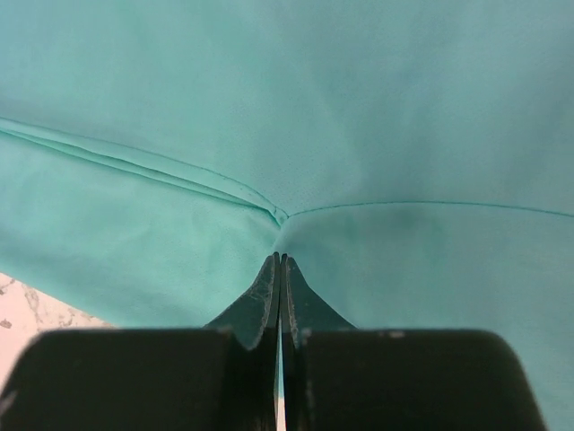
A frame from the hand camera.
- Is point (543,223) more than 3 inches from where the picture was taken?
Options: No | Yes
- Yes
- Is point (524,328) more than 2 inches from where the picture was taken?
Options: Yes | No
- Yes
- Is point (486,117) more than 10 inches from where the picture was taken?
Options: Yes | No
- No
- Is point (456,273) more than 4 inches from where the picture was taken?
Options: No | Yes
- Yes
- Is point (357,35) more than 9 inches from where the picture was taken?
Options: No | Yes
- No
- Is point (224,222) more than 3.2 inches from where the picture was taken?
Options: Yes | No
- Yes
